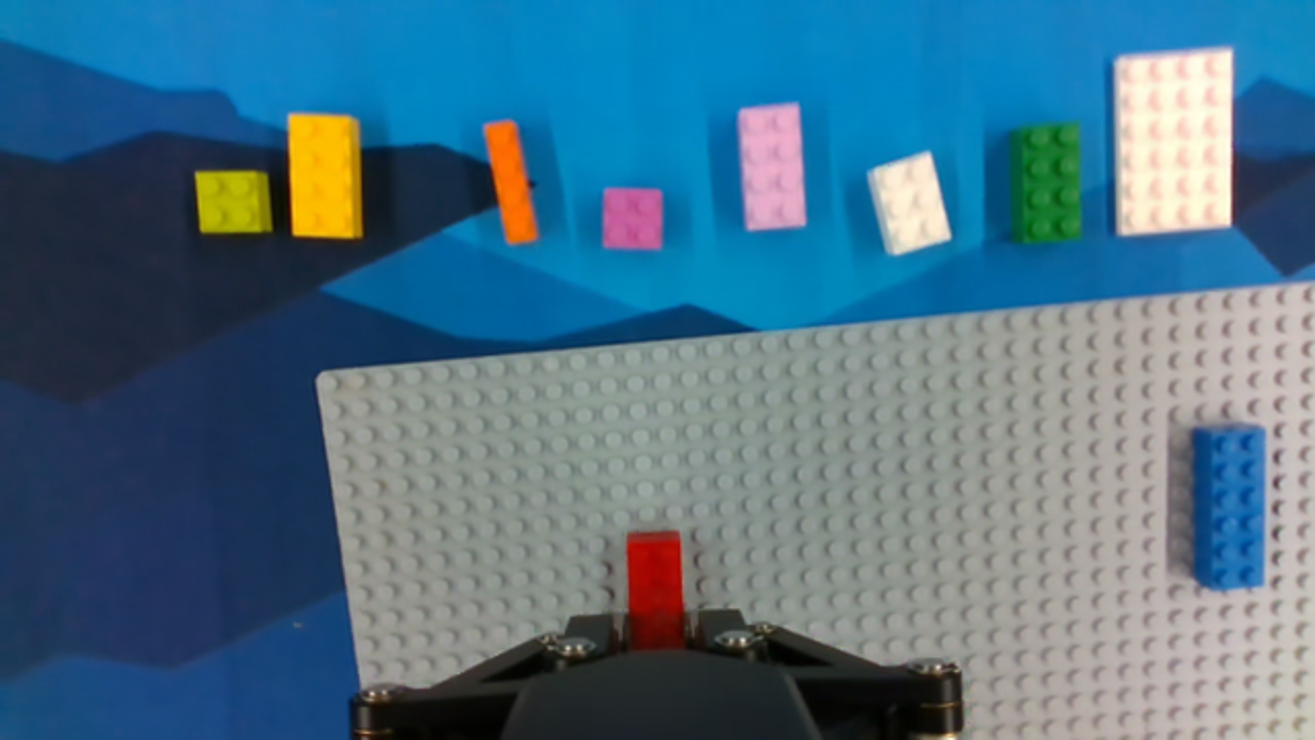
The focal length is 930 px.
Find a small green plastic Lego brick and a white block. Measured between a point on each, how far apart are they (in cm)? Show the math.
Small green plastic Lego brick: at (1042, 144), depth ≈ 25.6 cm
White block: at (1172, 83), depth ≈ 26.0 cm
Gap across the image ≈ 4.2 cm
Depth gap = 26.0 - 25.6 = 0.4 cm
Total distance = sqrt(gap across the image^2 + depth gap^2) = sqrt(4.2^2 + 0.4^2) = 4.2 cm
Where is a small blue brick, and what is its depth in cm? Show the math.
Position in the image: (1225, 445)
Edge pixels: (1228, 426), (1231, 588)
Size in pixels = sqrt((1231 - 1228)^2 + (588 - 426)^2) = 162 px
Real size ≈ 4.8 cm
Distance = focal length * real size / size in pixels = 930 * 4.8 / 162 = 27.6 cm
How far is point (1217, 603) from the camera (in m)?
0.29
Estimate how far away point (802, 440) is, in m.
0.27
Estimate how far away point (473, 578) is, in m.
0.28
